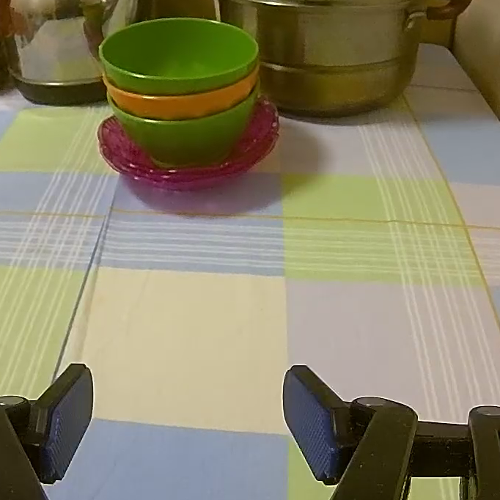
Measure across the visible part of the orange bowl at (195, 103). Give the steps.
Real span ≈ 13.1 cm
Edge pixels: (111, 101), (253, 90)
Span in pixels = sqrt((253 - 111)^2 + (101 - 90)^2) = 142 px
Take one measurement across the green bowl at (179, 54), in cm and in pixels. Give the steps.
Real span ≈ 15.1 cm
Edge pixels: (100, 56), (256, 56)
Span in pixels = 256 - 100 = 156 px
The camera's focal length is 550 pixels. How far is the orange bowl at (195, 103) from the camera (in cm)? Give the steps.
Distance from the camera = focal length * real span / span in pixels = 550 * 13.1 / 142 = 50.7 cm
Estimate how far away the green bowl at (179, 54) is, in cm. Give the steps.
Distance from the camera = focal length * real span / span in pixels = 550 * 15.1 / 156 = 53.2 cm
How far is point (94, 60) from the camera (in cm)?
68.0
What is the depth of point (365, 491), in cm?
6.6
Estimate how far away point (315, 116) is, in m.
0.64
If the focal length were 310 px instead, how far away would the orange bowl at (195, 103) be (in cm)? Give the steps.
Distance from the camera = focal length * real span / span in pixels = 310 * 13.1 / 142 = 28.6 cm
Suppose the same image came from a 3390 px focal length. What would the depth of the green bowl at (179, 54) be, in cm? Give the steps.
Distance from the camera = focal length * real span / span in pixels = 3390 * 15.1 / 156 = 328.1 cm
